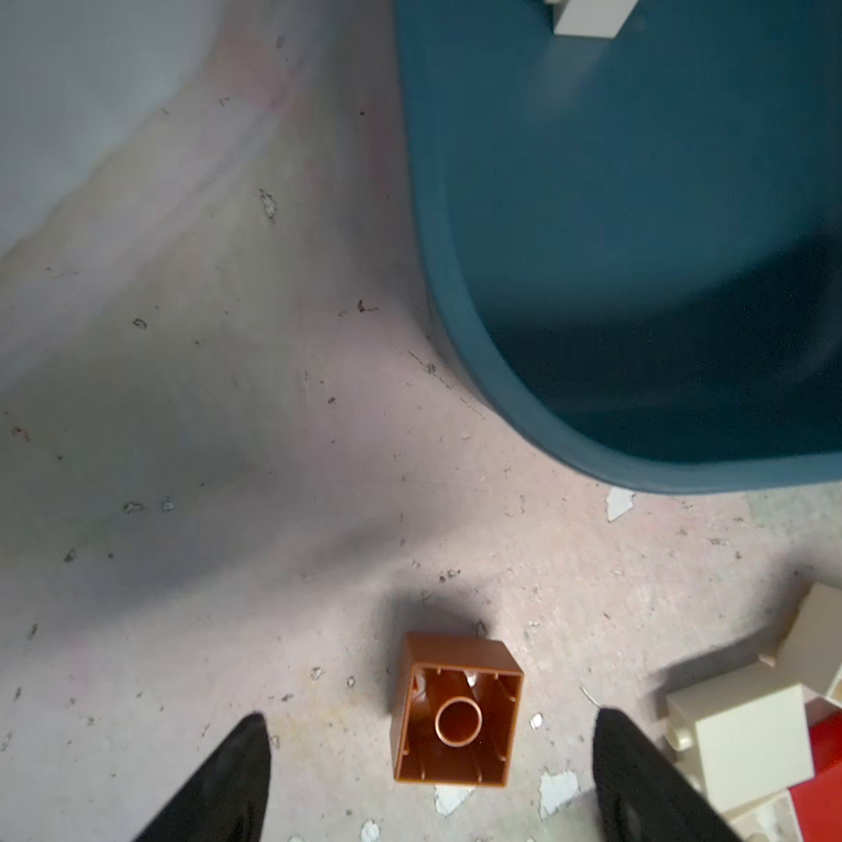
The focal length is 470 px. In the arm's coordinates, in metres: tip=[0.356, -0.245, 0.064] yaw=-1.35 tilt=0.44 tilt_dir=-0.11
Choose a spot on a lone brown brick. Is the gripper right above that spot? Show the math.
Lone brown brick: pixel (459, 711)
Spot straight below the gripper: (405, 641)
Error right in the image ≈ 0.015 m
Error up in the image ≈ -0.019 m
Image right, in the arm's axes = (cos(yaw), sin(yaw)) = (cos(-1.35), sin(-1.35)) = (0.219, -0.976)
Image up, in the arm's axes = (-sin(yaw), cos(yaw)) = (0.976, 0.219)
Move = error right × image right + error up × image up = 0.015 × (0.219, -0.976) + (-0.019) × (0.976, 0.219) = (-0.015, -0.019) m
New position = tip + move = (0.356, -0.245) + (-0.015, -0.019) = (0.341, -0.264) m
Length of the move = √((-0.015)² + (-0.019)²) = 0.024 m
Lined up (within 0.02 m)? 0.024 ≥ 0.02, so no
